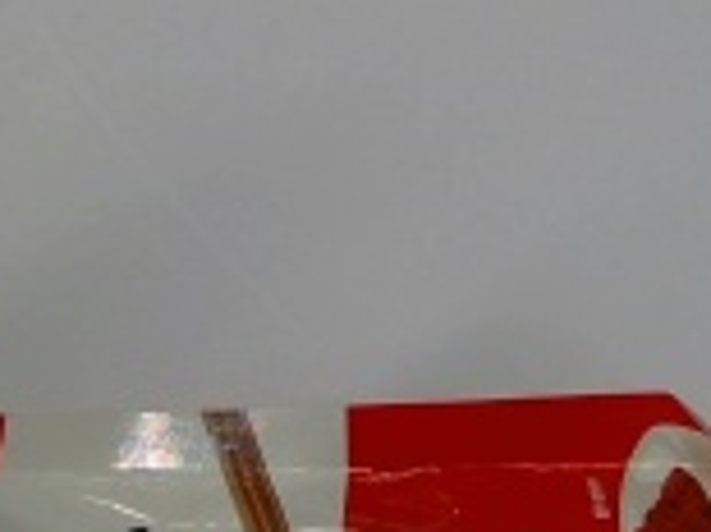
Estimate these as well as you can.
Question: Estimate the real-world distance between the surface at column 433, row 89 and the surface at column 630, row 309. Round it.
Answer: 7 cm.

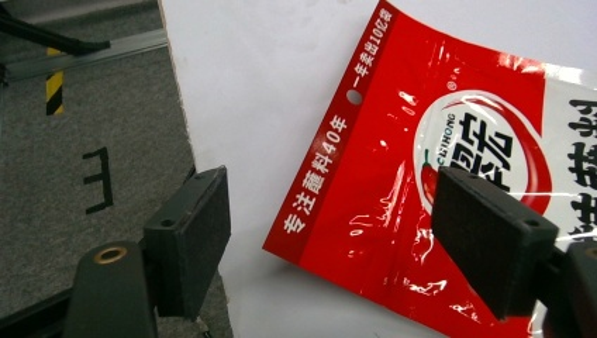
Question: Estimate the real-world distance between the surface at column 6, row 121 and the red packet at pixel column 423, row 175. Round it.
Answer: 135 cm.

